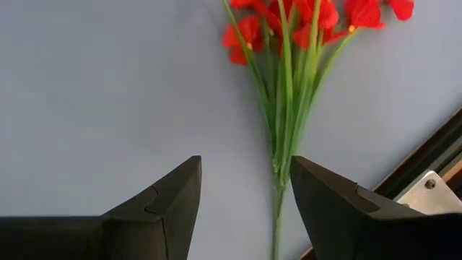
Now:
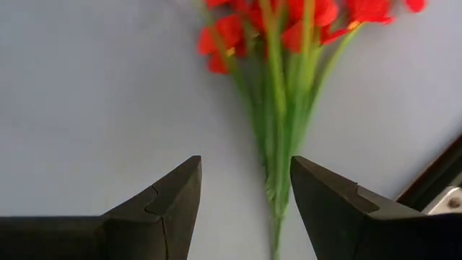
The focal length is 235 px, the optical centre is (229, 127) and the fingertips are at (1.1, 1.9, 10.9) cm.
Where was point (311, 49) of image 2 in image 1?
[316, 47]
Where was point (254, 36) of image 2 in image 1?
[269, 34]
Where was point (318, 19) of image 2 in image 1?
[323, 22]
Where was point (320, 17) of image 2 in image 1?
[324, 21]
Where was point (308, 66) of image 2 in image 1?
[313, 60]
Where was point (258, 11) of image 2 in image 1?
[275, 13]
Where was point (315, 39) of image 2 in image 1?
[319, 39]
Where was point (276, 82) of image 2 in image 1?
[286, 73]
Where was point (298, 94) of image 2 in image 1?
[303, 83]
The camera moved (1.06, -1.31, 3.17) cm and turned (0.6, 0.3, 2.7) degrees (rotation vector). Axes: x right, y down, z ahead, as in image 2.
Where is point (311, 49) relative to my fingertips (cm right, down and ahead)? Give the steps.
In image 1: (316, 47)
Lens distortion: small
Corrected for the turn = (316, 47) rotated by (-0.6, -0.3, -2.7) degrees = (311, 46)
Shift in y = 46 - 49 = -3 px, too small to triangulate
Estimated depth: about 14.0 cm
Right of the camera = (x - centre x) * depth / focal length = (311 - 229) * 14.0 / 235 = 4.9 cm
Down from the camera = (y - centre y) * depth / focal length = (49 - 127) * 14.0 / 235 = -4.6 cm
From the fingertips = (right, down, depth) - fingertips = (4.9, -4.6, 14.0) - (1.1, 1.9, 10.9) = (3.8, -6.5, 3.1) cm
Would the fingertips close on that exact spot? no
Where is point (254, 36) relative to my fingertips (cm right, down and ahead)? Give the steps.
In image 1: (269, 34)
Lens distortion: small
Corrected for the turn = (269, 34) rotated by (-0.6, -0.3, -2.7) degrees = (263, 35)
Shift in x = 263 - 254 = 9 px, too small to triangulate
Estimated depth: about 13.9 cm
Right of the camera = (x - centre x) * depth / focal length = (254 - 229) * 13.9 / 235 = 1.5 cm
Down from the camera = (y - centre y) * depth / focal length = (36 - 127) * 13.9 / 235 = -5.4 cm
From the fingertips = (right, down, depth) - fingertips = (1.5, -5.4, 13.9) - (1.1, 1.9, 10.9) = (0.4, -7.3, 3.0) cm
Would the fingertips close on that exact spot? no
